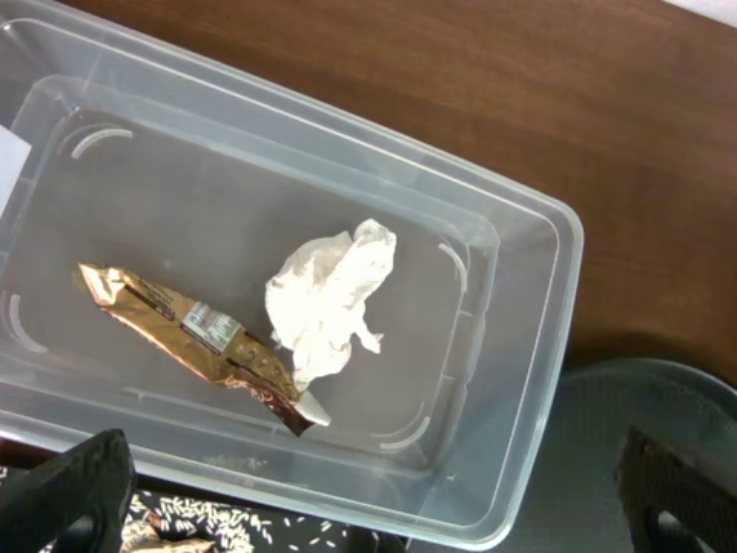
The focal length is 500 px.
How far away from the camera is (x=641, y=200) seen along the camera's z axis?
1.322 ft

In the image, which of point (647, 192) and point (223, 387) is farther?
point (647, 192)

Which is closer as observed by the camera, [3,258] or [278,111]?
[278,111]

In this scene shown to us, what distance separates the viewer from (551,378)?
0.260m

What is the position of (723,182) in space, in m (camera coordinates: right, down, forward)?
(0.307, -0.082, 0.421)

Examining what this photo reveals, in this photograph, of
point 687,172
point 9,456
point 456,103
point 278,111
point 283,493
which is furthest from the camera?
point 687,172

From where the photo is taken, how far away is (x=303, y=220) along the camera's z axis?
0.343 m

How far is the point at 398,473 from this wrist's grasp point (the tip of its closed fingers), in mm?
258

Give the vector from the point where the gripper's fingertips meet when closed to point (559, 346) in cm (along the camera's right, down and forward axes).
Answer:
(10.0, 0.3, 16.7)

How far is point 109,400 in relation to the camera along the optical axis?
1.009ft

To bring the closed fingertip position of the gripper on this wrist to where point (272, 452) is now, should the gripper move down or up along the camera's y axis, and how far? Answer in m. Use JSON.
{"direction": "down", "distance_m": 0.078}

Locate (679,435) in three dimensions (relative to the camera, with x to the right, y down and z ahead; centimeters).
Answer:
(24.7, 12.6, 38.7)

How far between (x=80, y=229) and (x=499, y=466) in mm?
288

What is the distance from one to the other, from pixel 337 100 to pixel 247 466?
252 millimetres

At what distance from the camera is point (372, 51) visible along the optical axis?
1.214 ft

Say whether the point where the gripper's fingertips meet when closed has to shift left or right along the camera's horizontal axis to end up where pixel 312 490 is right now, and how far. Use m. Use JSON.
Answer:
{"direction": "left", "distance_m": 0.029}

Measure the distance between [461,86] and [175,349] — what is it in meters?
0.277

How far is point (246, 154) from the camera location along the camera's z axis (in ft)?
1.104

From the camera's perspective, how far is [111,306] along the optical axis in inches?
11.14

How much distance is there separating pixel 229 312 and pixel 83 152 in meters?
0.137

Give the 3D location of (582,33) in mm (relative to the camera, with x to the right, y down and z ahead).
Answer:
(177, -202, 407)

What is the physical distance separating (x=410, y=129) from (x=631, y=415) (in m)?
0.278

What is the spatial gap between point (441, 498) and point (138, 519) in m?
0.187

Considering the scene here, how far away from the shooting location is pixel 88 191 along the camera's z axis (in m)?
0.319

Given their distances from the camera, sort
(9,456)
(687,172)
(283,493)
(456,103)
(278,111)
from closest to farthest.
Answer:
(283,493)
(278,111)
(9,456)
(456,103)
(687,172)

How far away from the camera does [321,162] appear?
335 millimetres

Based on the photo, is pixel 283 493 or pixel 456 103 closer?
pixel 283 493
